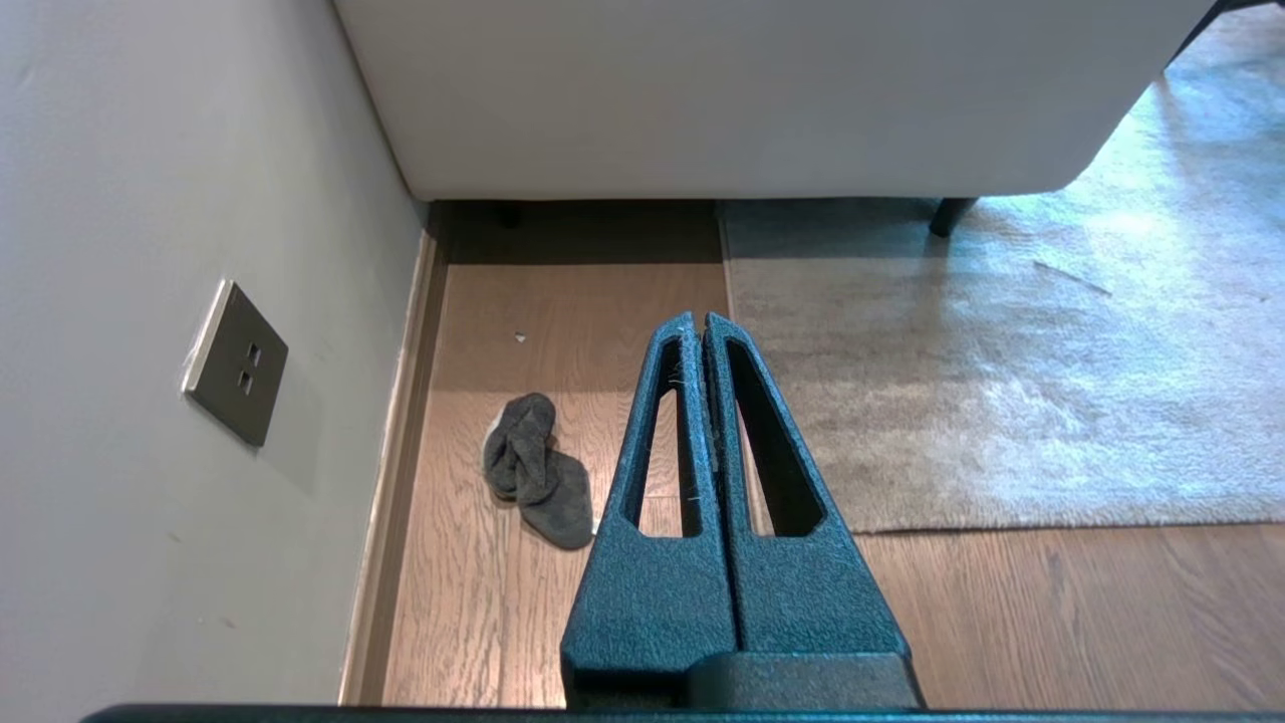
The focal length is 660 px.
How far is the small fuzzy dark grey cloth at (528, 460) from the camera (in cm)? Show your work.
Real size ≈ 17.5 cm
Edges: (504, 410), (572, 549)
Apparent size = √((572 − 504)² + (549 − 410)²) = 155 px
Depth = focal length × real size / apparent size = 660 × 17.5 / 155 = 74.5 cm
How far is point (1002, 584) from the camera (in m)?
0.73
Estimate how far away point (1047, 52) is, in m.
0.65
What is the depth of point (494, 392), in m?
0.84
